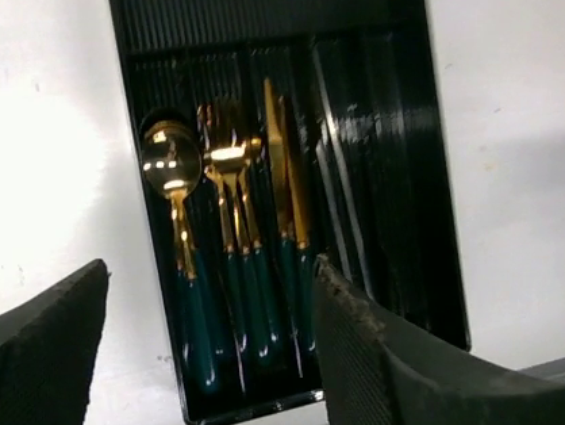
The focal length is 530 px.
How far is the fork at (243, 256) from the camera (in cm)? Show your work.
Actual size ~ 18.7 cm
Edges: (226, 103), (256, 359)
Apparent size = sqrt((256 - 226)**2 + (359 - 103)**2) = 258 px
Depth = focal length * actual size / apparent size = 530 * 18.7 / 258 = 38.4 cm
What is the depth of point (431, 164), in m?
0.393
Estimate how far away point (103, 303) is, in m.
0.139
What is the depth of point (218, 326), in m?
0.380
